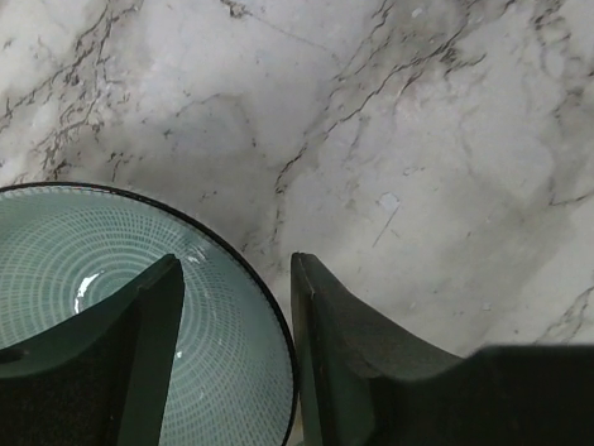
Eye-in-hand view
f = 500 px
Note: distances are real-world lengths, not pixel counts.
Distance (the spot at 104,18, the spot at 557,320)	19.9 cm
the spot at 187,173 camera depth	16.9 cm
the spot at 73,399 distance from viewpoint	6.1 cm
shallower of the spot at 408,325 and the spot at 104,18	The spot at 104,18
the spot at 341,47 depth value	15.9 cm
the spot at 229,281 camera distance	16.4 cm
